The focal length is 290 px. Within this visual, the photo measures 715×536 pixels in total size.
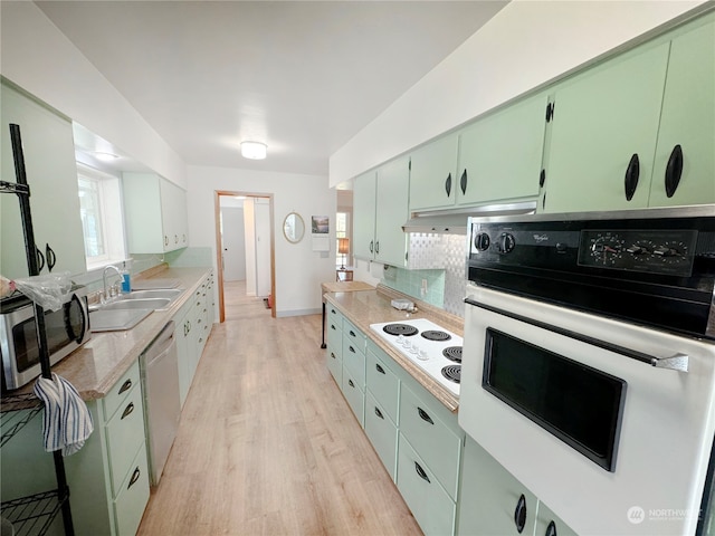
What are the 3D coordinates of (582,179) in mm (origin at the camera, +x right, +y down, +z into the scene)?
(736, -290, 935)

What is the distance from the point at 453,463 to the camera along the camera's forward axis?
1177 mm

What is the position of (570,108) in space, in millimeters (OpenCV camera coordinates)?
(727, -544, 977)

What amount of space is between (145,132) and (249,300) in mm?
4001

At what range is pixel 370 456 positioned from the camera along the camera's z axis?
1.99 metres

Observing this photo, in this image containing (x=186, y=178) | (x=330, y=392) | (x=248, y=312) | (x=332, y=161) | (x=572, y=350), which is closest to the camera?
(x=572, y=350)

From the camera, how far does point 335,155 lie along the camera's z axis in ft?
11.3

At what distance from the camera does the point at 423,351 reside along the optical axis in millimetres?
1580

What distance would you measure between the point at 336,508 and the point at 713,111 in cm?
220

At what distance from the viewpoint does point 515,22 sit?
1164 mm

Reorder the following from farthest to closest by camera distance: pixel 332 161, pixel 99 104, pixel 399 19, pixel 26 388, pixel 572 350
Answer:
pixel 332 161
pixel 99 104
pixel 399 19
pixel 26 388
pixel 572 350

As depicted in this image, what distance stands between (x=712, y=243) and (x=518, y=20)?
1.17 m

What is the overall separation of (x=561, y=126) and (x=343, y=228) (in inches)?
302

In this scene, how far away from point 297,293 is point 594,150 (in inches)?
182

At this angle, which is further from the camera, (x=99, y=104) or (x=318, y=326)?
(x=318, y=326)

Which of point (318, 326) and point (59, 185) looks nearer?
point (59, 185)

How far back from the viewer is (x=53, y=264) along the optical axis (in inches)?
54.4

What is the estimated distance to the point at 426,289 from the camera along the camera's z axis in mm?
2398

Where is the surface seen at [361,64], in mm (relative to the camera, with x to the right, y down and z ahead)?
(22, -1169, 1640)

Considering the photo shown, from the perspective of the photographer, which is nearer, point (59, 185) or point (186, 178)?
point (59, 185)

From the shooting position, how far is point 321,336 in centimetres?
404

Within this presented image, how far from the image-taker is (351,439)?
215 centimetres

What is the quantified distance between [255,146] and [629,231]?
3.21 metres
